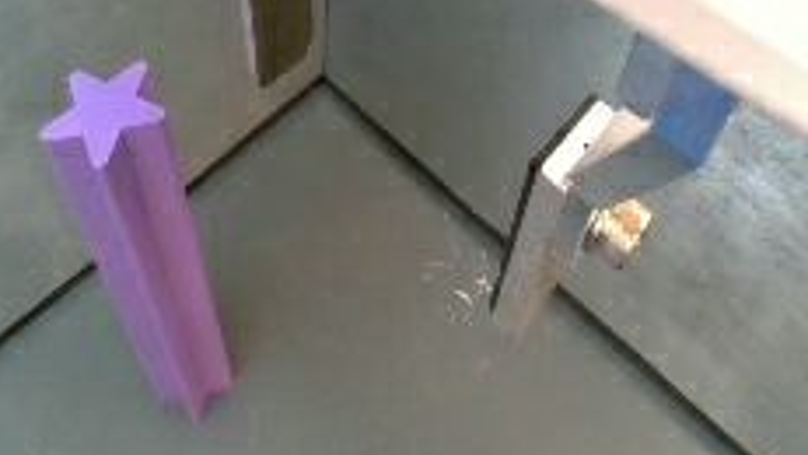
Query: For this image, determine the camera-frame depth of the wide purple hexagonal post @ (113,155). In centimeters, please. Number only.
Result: 18.9
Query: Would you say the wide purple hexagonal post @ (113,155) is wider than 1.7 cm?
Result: yes
